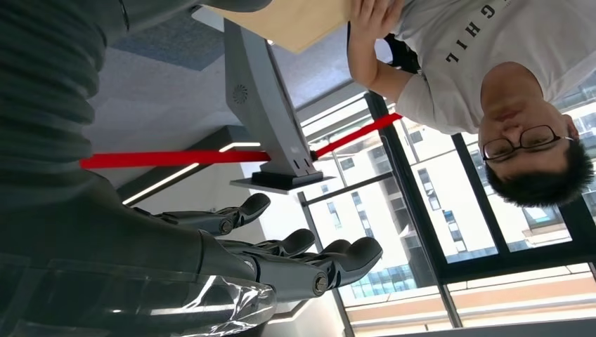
How far does the camera sit from the spot at (x=527, y=300)?
2.92 metres.
From this vantage point, how far off is the spot at (x=462, y=34)?
0.79 metres.
Does the spot at (x=209, y=56) appear closer to the camera than the spot at (x=415, y=206) in this picture? Write 1 for yes and 0 for no.
1
Need depth of the spot at (x=400, y=284) from the camera.
3.49 metres.
Is the spot at (x=101, y=137) or the spot at (x=452, y=164) the nearer one?
The spot at (x=101, y=137).
How far is the spot at (x=452, y=164) from the spot at (x=527, y=300)?
1.49 metres.
dist the spot at (x=209, y=56) to the spot at (x=101, y=137)?
1.35 metres.
What distance separates the spot at (x=415, y=206) from the spot at (x=400, y=284)?
0.97 metres.
